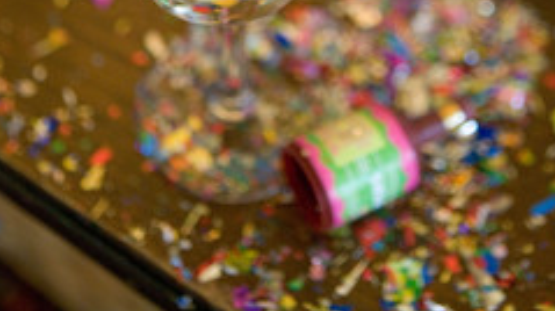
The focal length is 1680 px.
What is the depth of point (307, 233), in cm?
43.6
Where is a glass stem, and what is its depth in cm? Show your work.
Position in the image: (228, 75)
Endpoints: (224, 24), (235, 121)
Size in the image = sqrt((235 - 224)^2 + (121 - 24)^2) = 98 px
True size: about 2.7 cm
Depth = focal length * true size / size in the image = 1680 * 2.7 / 98 = 46.3 cm
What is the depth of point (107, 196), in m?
0.44
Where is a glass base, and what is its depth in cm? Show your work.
Position in the image: (221, 126)
Endpoints: (135, 110), (337, 114)
Size in the image = sqrt((337 - 135)^2 + (114 - 110)^2) = 202 px
True size: about 5.5 cm
Depth = focal length * true size / size in the image = 1680 * 5.5 / 202 = 45.7 cm
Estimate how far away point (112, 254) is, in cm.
43.5
